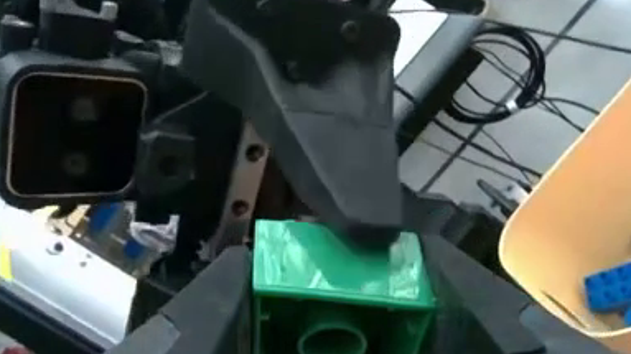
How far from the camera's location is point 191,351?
6.3 centimetres

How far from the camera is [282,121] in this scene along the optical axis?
4.57 inches

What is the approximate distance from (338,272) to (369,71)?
0.221 feet

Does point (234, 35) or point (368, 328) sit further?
point (234, 35)

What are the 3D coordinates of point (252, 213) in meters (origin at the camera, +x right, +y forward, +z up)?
(-0.022, 0.184, -0.013)

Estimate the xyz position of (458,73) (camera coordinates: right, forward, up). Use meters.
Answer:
(0.238, 0.926, 0.175)

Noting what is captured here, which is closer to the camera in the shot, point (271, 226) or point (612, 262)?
point (271, 226)

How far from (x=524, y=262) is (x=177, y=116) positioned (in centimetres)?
41.6

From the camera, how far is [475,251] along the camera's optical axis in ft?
1.889

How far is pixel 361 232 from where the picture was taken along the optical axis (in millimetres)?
96

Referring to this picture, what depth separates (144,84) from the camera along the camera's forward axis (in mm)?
172

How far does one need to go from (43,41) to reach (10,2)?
0.183 feet

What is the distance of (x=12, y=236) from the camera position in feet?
12.637

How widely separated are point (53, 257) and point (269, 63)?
434.4 centimetres

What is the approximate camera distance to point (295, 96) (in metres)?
0.122

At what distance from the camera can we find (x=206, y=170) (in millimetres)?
176

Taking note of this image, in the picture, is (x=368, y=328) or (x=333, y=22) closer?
(x=368, y=328)

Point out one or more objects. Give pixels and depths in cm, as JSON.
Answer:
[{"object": "green block", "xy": [341, 312], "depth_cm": 9.8}]
